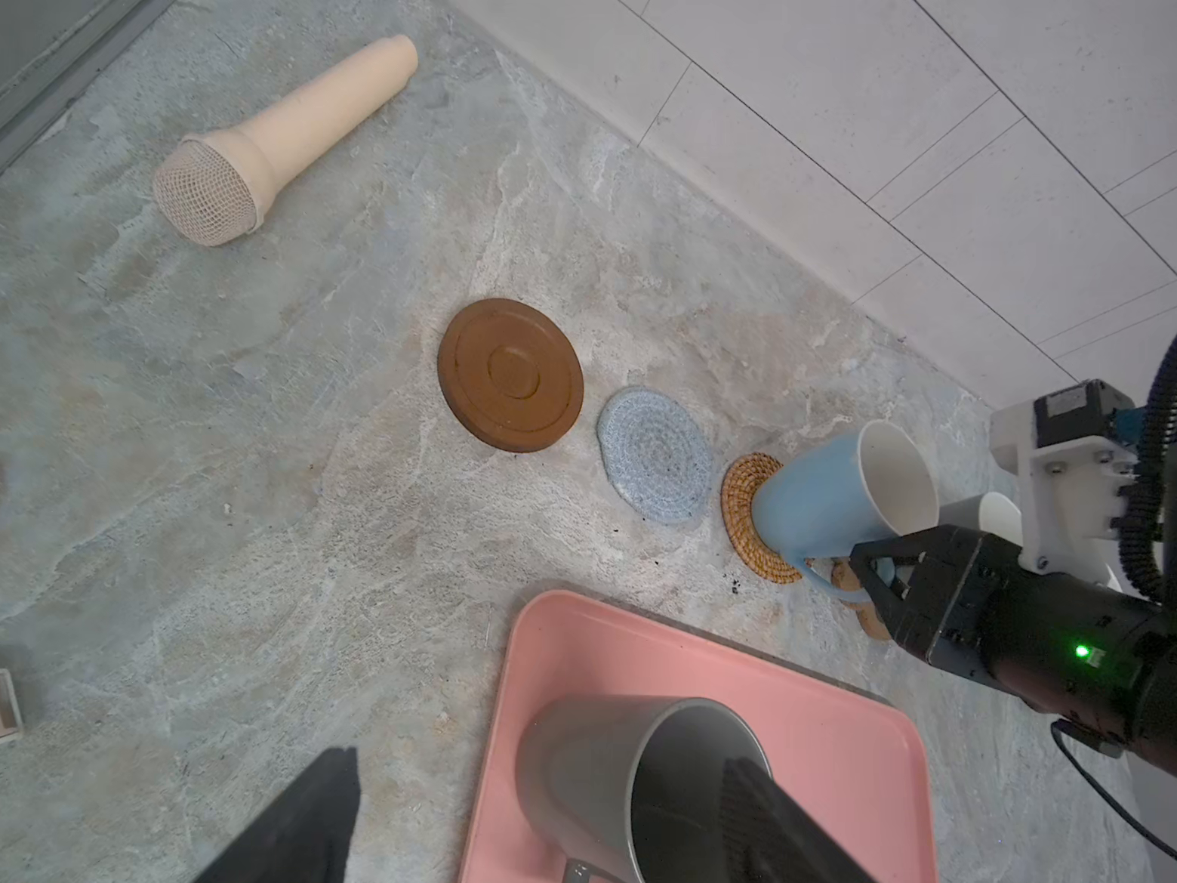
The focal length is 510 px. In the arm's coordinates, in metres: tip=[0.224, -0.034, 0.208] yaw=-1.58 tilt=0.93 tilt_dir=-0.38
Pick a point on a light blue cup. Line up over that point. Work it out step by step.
Light blue cup: at (821, 503)
Where the gripper would land: (376, 715)
Offset right in the picture: about 0.276 m
Offset up in the picture: about 0.125 m
Picture right, in the arm's axes = (cos(yaw), sin(yaw)) = (cos(-1.58), sin(-1.58)) = (-0.009, -1.000)
Picture up, in the arm's axes = (-sin(yaw), cos(yaw)) = (1.000, -0.009)
Move = offset right * picture right + offset up * picture up = 0.276 * (-0.009, -1.000) + 0.125 * (1.000, -0.009) = (0.123, -0.277) m
New position = tip + move = (0.224, -0.034) + (0.123, -0.277) = (0.347, -0.311) m
Length of the move = sqrt(0.123^2 + (-0.277)^2) = 0.303 m
Lined up before moving (within 0.02 m)? 0.303 >= 0.02, so no
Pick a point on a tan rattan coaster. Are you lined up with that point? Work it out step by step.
Tan rattan coaster: at (742, 503)
Where the gripper would land: (376, 715)
Offset right in the picture: about 0.274 m
Offset up in the picture: about 0.145 m
Picture right, in the arm's axes = (cos(yaw), sin(yaw)) = (cos(-1.58), sin(-1.58)) = (-0.009, -1.000)
Picture up, in the arm's axes = (-sin(yaw), cos(yaw)) = (1.000, -0.009)
Move = offset right * picture right + offset up * picture up = 0.274 * (-0.009, -1.000) + 0.145 * (1.000, -0.009) = (0.143, -0.275) m
New position = tip + move = (0.224, -0.034) + (0.143, -0.275) = (0.367, -0.309) m
Length of the move = sqrt(0.143^2 + (-0.275)^2) = 0.310 m
Lined up (within 0.02 m)? 0.310 >= 0.02, so no
